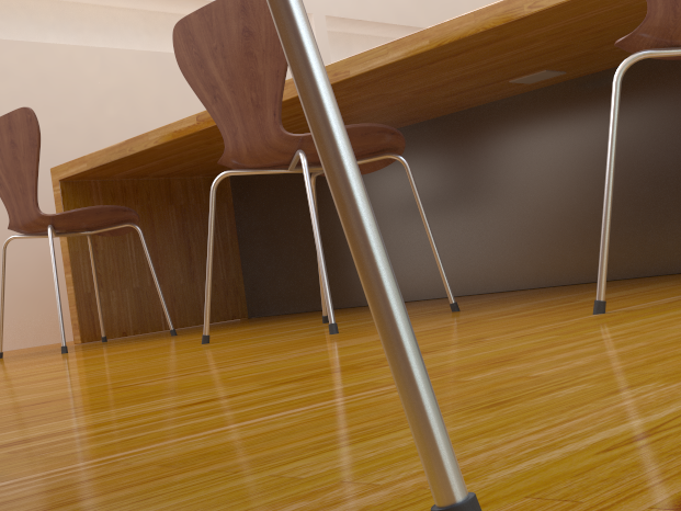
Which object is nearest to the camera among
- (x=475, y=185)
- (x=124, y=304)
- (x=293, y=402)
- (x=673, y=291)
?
(x=293, y=402)

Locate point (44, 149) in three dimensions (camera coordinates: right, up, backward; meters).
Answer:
(-1.18, 0.42, -3.90)

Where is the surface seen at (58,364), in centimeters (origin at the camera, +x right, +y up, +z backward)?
(-60, -23, -204)

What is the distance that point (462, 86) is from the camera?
101 inches

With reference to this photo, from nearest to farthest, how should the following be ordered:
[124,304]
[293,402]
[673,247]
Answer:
[293,402] → [673,247] → [124,304]

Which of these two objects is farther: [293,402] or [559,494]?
[293,402]

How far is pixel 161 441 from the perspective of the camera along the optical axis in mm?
685

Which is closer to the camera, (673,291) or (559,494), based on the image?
(559,494)

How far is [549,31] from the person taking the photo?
6.79 ft

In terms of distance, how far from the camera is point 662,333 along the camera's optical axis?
99cm

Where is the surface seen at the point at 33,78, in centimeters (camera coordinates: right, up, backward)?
(-122, 70, -390)

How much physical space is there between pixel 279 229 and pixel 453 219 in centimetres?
83

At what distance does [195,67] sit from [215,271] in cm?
170

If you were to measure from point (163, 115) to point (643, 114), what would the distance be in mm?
2379

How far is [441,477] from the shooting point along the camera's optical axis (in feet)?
1.08

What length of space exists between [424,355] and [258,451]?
53cm

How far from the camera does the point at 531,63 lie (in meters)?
2.38

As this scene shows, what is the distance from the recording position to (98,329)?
131 inches

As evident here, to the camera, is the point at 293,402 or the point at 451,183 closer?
the point at 293,402

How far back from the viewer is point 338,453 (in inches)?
21.4

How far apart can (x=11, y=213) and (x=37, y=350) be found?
1.93 ft

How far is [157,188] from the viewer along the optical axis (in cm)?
355

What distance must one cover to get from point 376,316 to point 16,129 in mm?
2589
